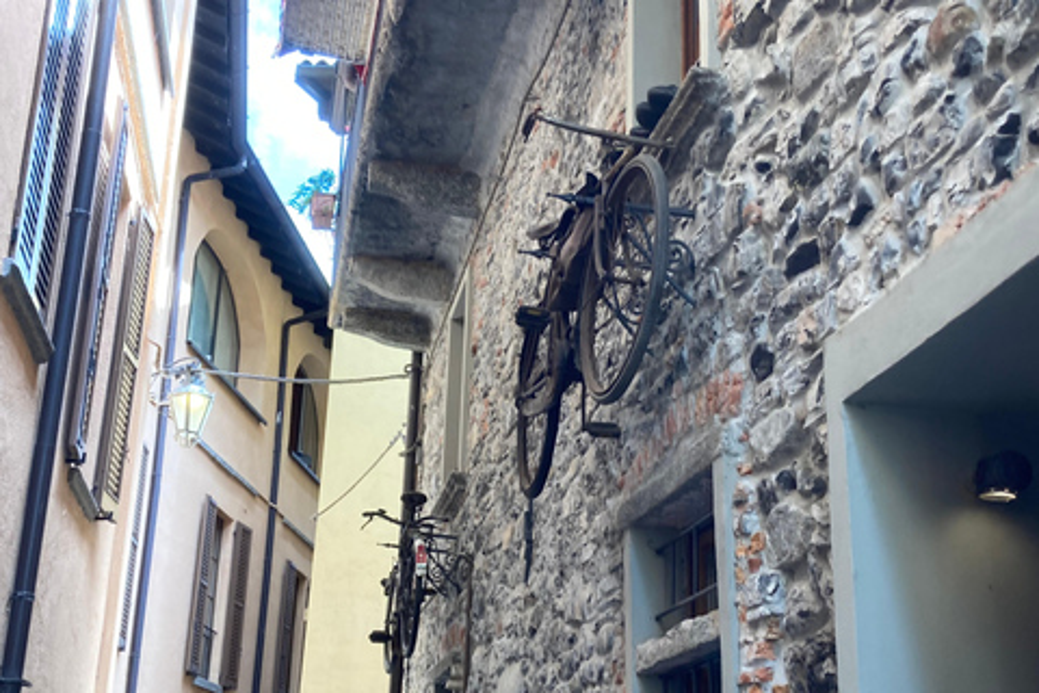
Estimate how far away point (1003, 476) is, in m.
2.99
